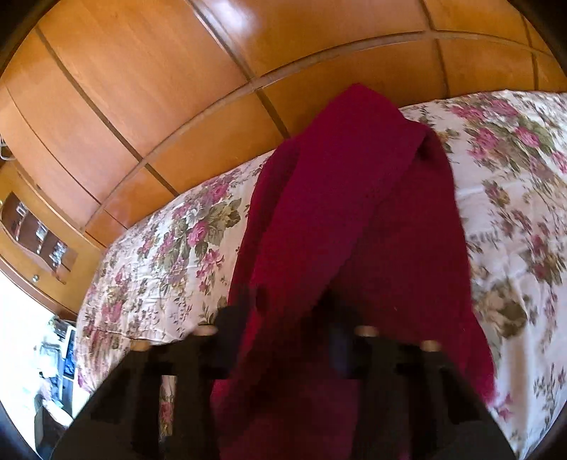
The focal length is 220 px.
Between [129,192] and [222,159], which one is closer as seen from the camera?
[222,159]

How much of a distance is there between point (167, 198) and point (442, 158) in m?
0.720

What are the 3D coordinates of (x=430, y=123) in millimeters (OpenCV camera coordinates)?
(229, -177, 246)

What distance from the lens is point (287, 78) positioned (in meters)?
0.344

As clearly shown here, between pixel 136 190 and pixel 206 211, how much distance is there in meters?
0.425

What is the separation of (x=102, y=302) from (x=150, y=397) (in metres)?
0.658

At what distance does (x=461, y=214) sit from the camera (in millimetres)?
166

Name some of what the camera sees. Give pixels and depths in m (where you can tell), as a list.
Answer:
- garment (340,219)
- wall panels (142,88): 0.340 m
- bed (514,198)

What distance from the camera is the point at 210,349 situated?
71mm

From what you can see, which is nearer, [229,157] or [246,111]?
[246,111]

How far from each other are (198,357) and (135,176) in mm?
707

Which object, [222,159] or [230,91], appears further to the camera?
[222,159]

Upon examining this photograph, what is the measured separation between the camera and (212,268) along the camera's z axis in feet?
1.006

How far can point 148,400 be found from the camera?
4.3 centimetres

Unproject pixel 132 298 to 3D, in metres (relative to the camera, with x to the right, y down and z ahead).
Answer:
(-0.331, 0.135, 0.380)

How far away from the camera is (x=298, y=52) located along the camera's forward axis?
298 millimetres

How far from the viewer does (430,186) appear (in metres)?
0.165

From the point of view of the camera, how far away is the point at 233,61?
1.035 feet
